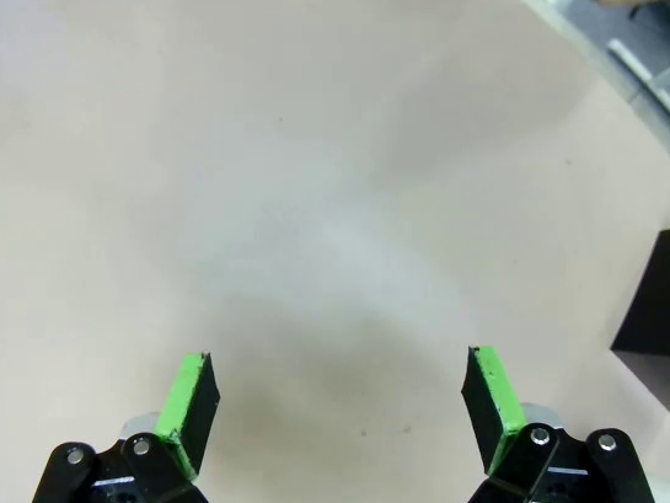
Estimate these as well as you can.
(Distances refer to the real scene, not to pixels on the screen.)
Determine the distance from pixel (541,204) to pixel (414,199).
Around 9.3 cm.
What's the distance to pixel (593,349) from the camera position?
Around 27.9 cm.
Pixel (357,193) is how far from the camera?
Around 25.9 cm.
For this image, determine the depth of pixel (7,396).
Around 21.3 cm.
